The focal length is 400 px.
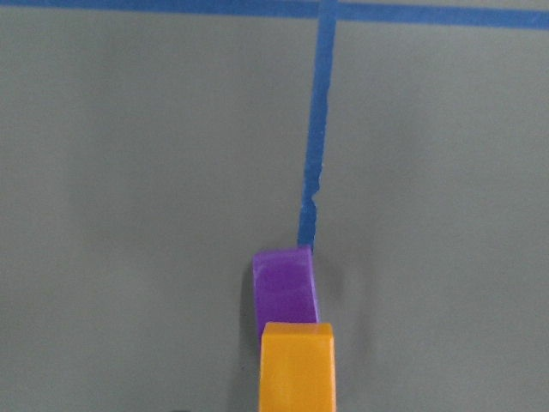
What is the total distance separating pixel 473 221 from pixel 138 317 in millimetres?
198

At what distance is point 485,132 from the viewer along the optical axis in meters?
0.215

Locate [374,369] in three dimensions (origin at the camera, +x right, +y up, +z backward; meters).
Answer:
(0.056, -0.093, -0.223)

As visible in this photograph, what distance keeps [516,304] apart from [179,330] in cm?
18.9

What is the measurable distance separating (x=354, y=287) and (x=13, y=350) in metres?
0.211

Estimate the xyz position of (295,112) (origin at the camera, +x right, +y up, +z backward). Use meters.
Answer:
(0.011, 0.052, -0.225)

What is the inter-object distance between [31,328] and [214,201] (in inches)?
5.44

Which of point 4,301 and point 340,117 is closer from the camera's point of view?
point 340,117

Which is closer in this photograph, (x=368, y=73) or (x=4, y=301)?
(x=368, y=73)

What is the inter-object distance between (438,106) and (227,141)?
0.119 meters

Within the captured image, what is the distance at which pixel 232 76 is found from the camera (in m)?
0.228

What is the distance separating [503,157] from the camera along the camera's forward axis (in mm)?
215

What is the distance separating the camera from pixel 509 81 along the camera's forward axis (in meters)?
0.214

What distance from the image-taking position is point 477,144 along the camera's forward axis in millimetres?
216

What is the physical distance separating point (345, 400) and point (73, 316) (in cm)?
16.8

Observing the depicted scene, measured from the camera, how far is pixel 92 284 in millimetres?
237

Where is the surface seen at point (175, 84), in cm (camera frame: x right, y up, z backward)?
(-5.8, 7.0, -23.1)

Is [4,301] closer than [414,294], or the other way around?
[414,294]

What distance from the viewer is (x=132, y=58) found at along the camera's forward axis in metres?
0.233

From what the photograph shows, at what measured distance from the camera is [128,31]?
9.16 inches

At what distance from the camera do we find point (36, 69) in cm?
23.9
